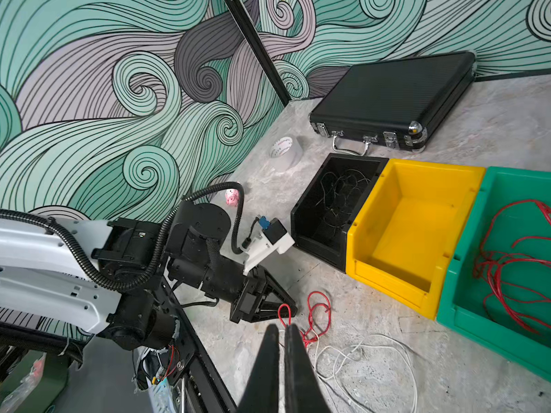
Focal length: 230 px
**Question:** How far from the camera would you say the surface at [419, 178] is?
**Answer:** 34.7 cm

**Question:** How far from the camera would you say the surface at [369, 230] is?
**Answer:** 34.8 cm

**Question:** How far from the camera would you say the surface at [241, 179] is?
**Answer:** 74.7 cm

